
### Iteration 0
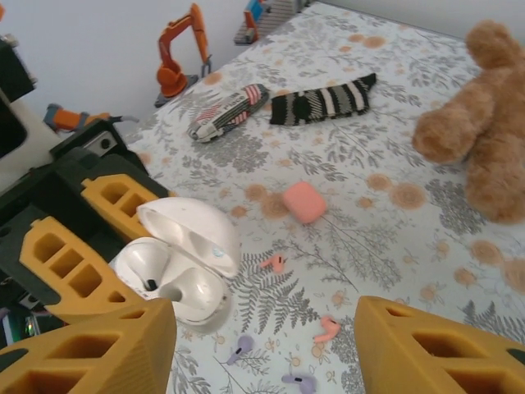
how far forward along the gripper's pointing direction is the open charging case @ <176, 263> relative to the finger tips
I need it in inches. 1.2 inches
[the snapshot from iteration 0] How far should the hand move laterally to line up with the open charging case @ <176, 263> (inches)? 1.3 inches to the left

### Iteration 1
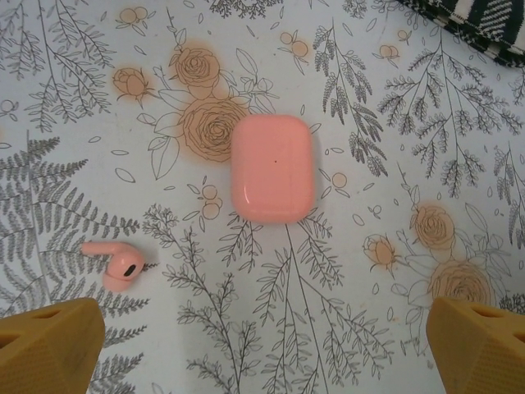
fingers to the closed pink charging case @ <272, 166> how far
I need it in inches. 3.5 inches
